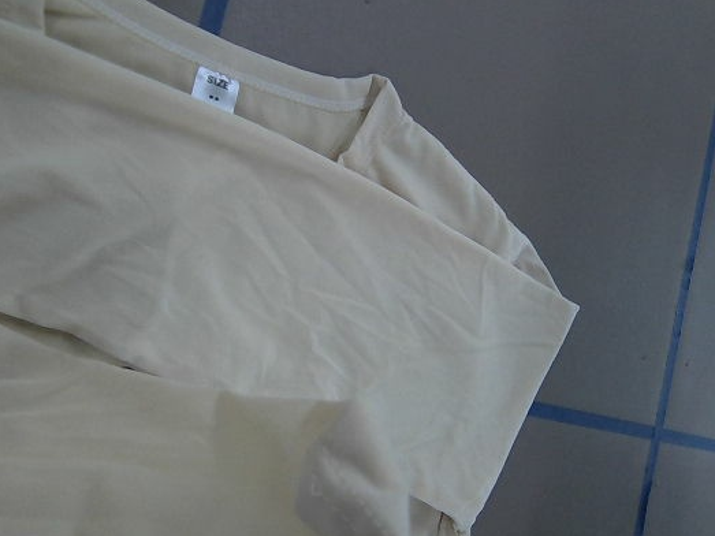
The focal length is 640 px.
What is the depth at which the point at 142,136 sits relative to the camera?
0.264 m

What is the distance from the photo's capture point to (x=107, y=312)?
256mm

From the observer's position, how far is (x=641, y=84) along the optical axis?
1.498 feet

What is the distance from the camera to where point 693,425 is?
0.503 m

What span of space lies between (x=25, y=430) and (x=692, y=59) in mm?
507

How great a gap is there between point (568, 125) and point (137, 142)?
277mm

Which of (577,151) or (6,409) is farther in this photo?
(577,151)

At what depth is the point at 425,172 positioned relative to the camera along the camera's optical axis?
13.82 inches

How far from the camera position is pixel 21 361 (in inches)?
9.49

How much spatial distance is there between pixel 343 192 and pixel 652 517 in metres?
0.357

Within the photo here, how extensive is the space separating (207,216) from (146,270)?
0.117 ft

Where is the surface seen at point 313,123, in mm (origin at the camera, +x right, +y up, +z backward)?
(-22, 71, -314)

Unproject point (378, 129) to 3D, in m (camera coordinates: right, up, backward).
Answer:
(0.011, 0.072, -0.330)

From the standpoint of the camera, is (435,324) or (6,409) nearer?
(6,409)

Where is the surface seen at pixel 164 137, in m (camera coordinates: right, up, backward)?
(-0.082, 0.055, -0.269)

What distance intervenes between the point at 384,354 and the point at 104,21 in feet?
0.663

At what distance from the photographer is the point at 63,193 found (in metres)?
0.245

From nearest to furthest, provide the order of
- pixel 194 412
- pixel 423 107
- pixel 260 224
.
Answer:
pixel 194 412
pixel 260 224
pixel 423 107

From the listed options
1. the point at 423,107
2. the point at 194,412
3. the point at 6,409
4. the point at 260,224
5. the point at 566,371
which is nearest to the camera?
the point at 6,409

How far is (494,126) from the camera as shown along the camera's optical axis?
380 mm

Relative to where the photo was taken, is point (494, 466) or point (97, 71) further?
point (494, 466)

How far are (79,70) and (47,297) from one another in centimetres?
8.9

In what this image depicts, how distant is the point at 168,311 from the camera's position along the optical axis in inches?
10.61
